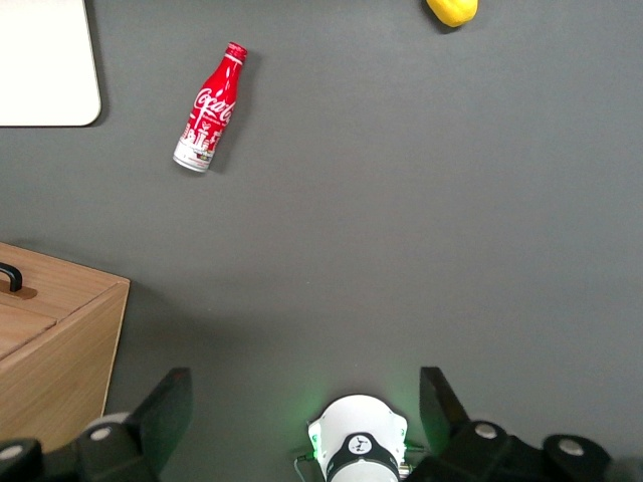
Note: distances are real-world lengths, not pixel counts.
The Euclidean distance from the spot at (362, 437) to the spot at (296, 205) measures 41.0 centimeters.
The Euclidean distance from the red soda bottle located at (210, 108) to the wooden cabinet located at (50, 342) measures 37.7 centimeters.
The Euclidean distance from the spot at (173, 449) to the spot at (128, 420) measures 2.3 centimeters.
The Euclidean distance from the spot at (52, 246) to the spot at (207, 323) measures 29.1 centimeters.
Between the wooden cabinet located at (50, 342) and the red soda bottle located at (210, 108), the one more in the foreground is the wooden cabinet.
